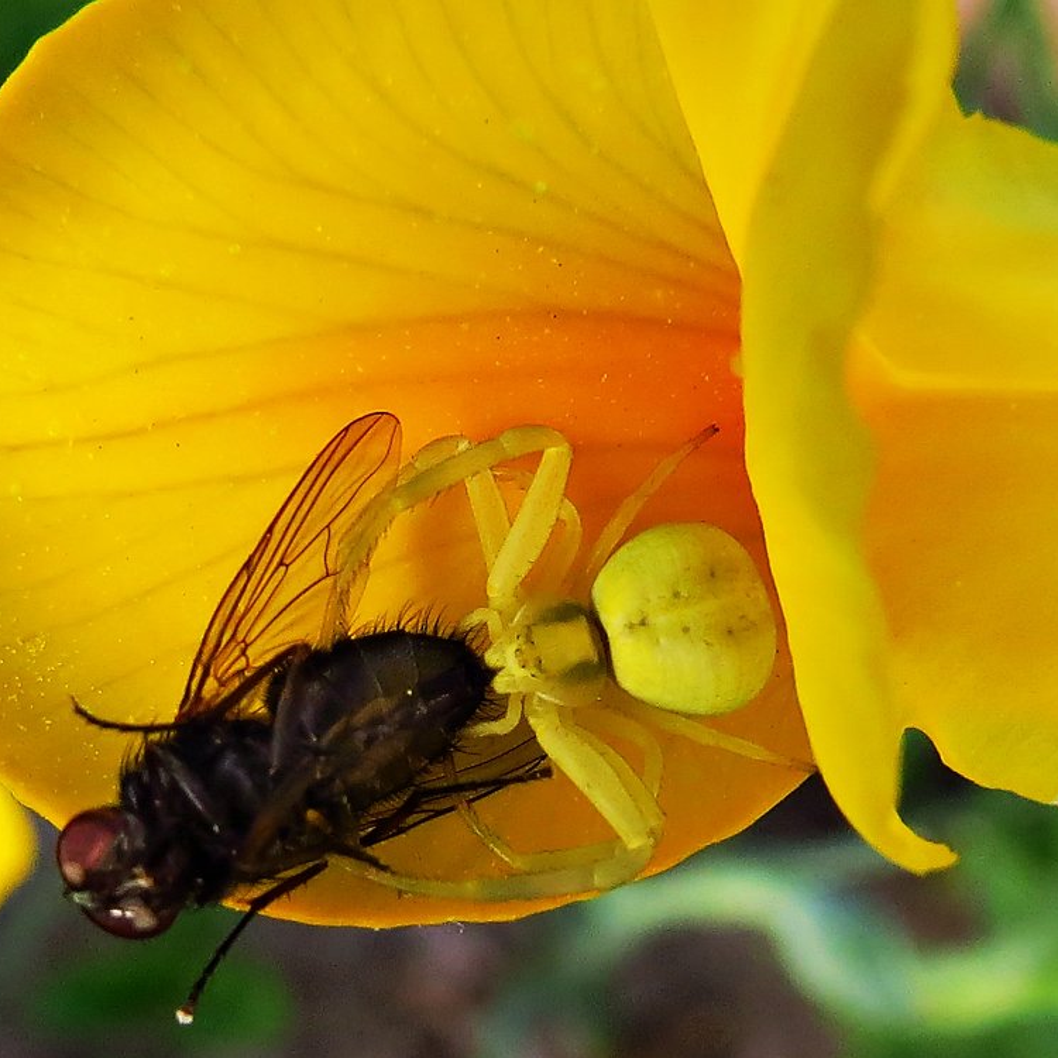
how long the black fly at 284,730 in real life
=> 1.2cm
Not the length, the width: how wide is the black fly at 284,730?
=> 0.6cm
